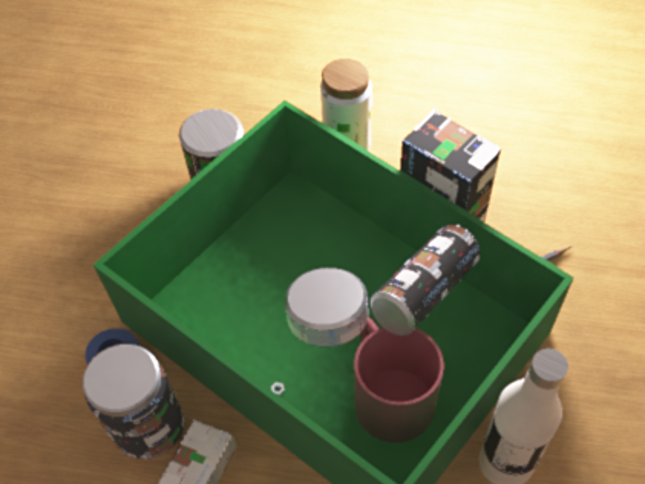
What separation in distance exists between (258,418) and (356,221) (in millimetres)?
297

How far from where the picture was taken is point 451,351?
929mm

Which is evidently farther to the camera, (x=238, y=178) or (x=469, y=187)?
(x=238, y=178)

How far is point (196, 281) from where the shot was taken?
3.270 feet

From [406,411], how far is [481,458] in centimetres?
11.0

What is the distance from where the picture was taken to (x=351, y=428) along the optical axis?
88.0 centimetres

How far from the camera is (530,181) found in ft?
3.514

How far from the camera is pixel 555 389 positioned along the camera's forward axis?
67.7 centimetres

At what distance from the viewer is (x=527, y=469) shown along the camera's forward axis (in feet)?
2.608

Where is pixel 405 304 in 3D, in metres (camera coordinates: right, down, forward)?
(0.080, 0.060, 0.791)

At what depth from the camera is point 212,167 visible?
943 millimetres

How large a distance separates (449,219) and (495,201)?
6.33 inches

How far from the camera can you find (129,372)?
0.794 metres

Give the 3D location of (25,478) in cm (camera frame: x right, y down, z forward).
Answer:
(-30.8, 24.7, 86.7)

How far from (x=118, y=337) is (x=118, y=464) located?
0.144m
